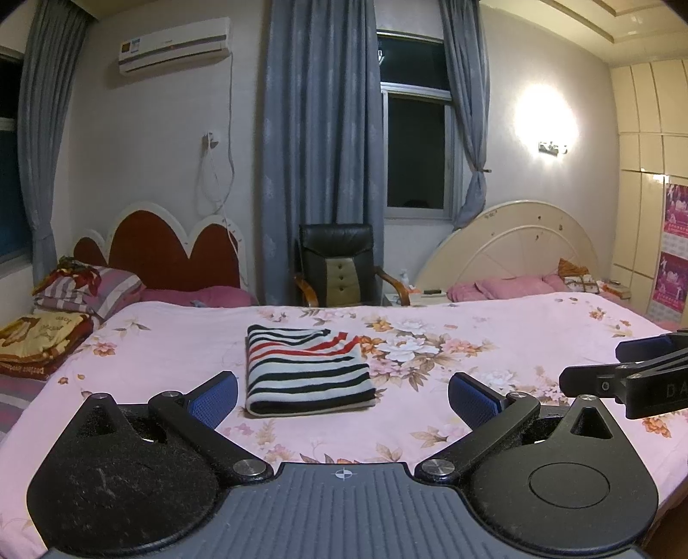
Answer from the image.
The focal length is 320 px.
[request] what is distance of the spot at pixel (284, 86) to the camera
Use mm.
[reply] About 1654 millimetres.
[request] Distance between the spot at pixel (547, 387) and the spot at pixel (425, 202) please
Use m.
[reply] About 1.799 metres.
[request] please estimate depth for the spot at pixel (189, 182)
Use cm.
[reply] About 182.9 centimetres.
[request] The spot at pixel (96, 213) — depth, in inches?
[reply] About 68.8 inches.
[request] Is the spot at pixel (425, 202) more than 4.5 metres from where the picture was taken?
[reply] No.
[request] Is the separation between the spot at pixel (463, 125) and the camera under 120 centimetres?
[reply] No.
